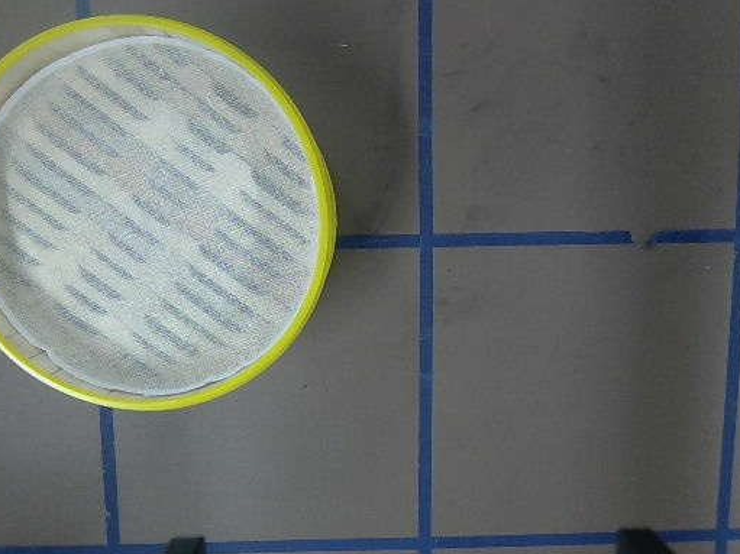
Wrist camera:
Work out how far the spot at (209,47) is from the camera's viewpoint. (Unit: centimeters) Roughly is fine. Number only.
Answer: 37
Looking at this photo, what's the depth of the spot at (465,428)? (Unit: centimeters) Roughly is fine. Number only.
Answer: 52
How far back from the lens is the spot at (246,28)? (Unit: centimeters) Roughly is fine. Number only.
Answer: 48
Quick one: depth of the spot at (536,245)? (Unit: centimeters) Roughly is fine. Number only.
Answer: 50
